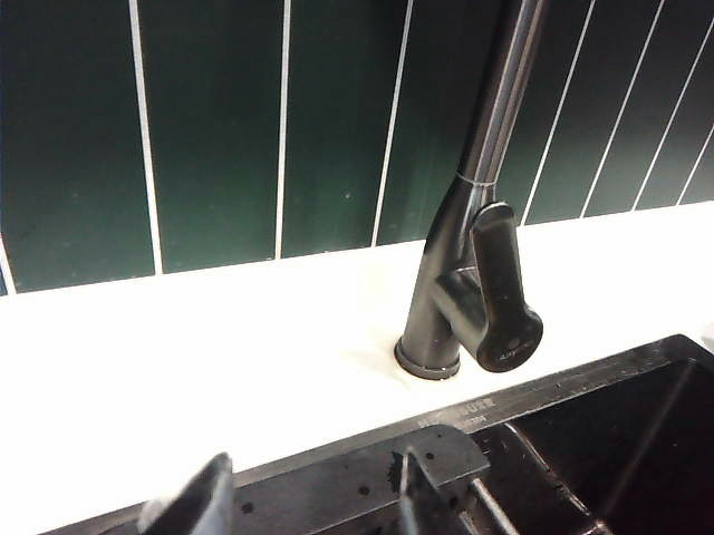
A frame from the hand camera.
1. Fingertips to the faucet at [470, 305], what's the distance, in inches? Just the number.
8.4
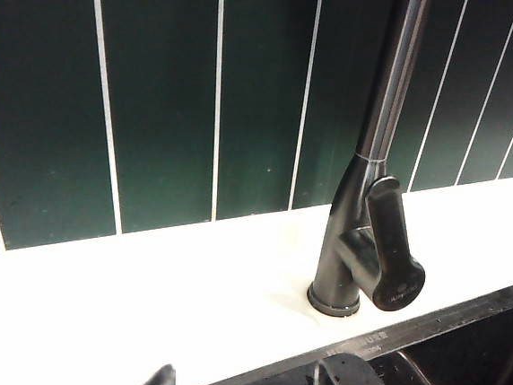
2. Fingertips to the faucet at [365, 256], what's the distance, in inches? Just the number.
8.5
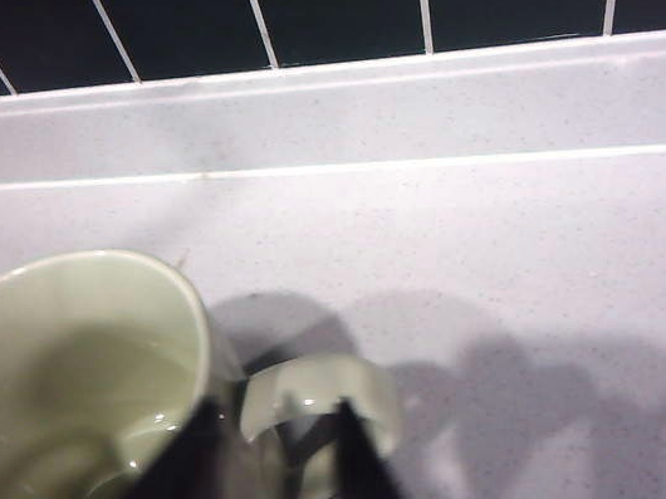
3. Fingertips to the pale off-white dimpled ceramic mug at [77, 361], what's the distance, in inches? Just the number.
4.2
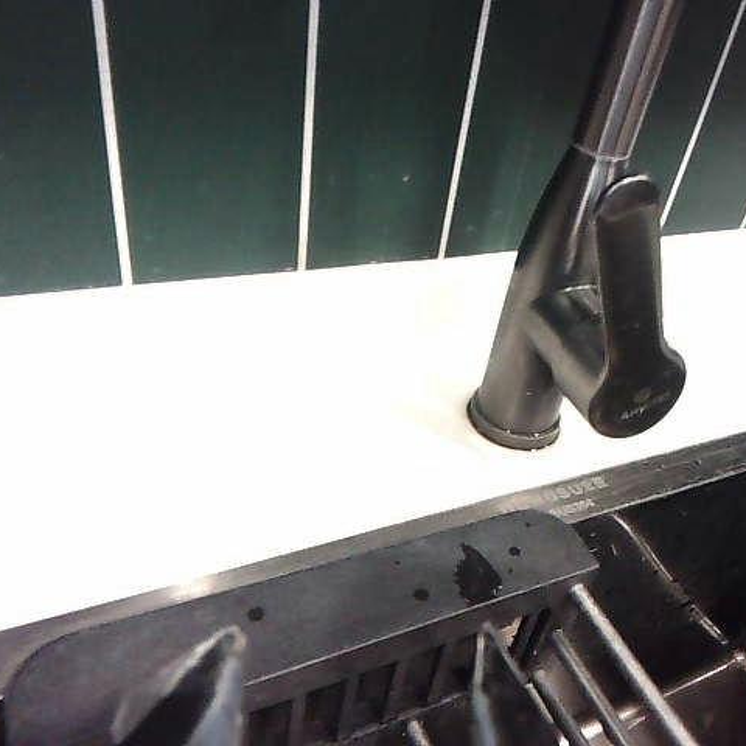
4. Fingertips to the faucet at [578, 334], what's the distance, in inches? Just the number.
8.2
